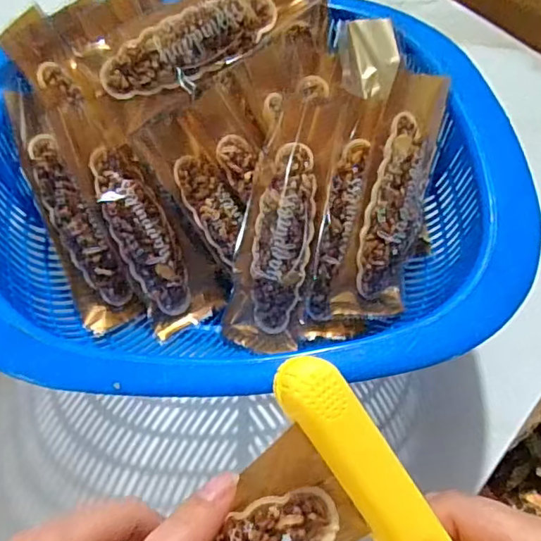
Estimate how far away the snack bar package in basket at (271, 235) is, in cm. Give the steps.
Edges: (309, 85), (263, 353)
Physical span ≈ 15.1 cm
Apparent span = √((309 - 263)² + (353 - 85)²) = 272 px
Focal length ≈ 540 px
Distance from the camera = focal length × physical span / apparent span = 540 × 15.1 / 272 = 30.0 cm
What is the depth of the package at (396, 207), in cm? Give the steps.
Edges: (422, 73), (361, 316)
Physical span ≈ 13.9 cm
Apparent span = √((422 - 361)² + (316 - 73)²) = 251 px
Distance from the camera = focal length × physical span / apparent span = 540 × 13.9 / 251 = 29.9 cm
